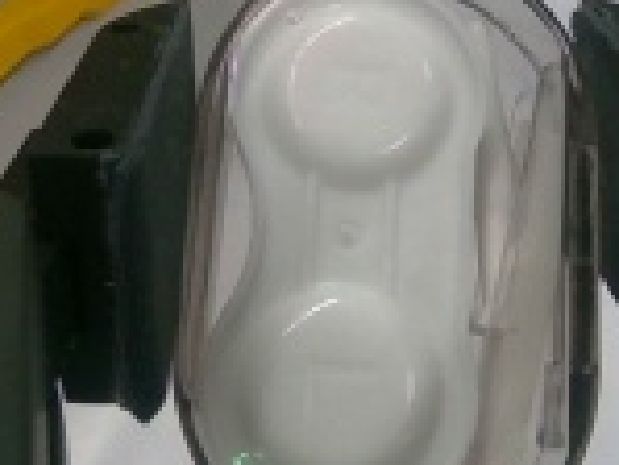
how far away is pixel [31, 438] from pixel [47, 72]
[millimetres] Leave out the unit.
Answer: 263
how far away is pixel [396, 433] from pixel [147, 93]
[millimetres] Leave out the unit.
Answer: 40
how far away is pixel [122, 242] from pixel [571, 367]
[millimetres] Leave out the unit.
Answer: 44
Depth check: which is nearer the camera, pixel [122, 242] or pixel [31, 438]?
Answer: pixel [31, 438]
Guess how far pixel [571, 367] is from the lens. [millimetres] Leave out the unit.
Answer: 87
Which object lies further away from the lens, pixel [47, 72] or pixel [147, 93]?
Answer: pixel [47, 72]
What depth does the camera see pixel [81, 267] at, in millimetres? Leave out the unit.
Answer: 83
